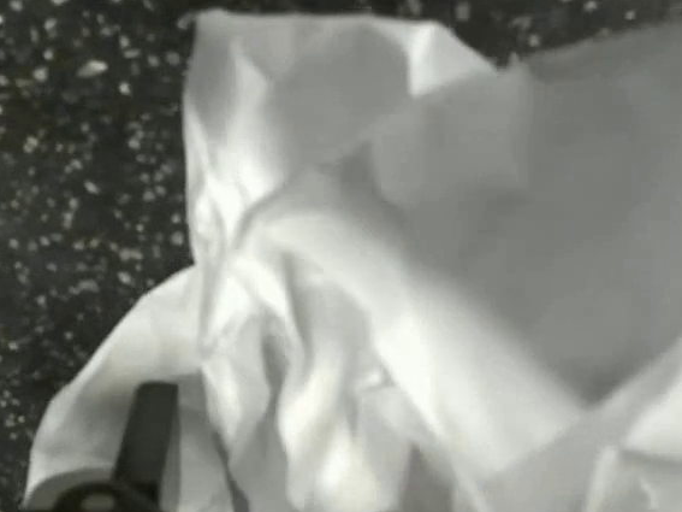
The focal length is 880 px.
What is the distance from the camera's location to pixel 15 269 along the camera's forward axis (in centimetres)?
15.1

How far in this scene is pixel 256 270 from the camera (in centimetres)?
13.8

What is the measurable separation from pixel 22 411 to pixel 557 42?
0.390ft

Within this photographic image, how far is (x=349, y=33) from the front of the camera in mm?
125

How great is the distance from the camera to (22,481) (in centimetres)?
18.1

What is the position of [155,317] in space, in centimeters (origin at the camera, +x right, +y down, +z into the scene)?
(-3.2, 1.1, 15.2)

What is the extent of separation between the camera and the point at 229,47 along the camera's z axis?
126 mm

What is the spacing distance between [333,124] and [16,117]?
0.165 ft

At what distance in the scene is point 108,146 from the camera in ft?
0.452

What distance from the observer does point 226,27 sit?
0.126m

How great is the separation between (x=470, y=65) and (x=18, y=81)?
0.068 metres

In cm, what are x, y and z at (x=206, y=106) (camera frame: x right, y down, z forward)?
(-2.0, -2.2, 13.0)

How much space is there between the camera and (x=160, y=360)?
152 millimetres
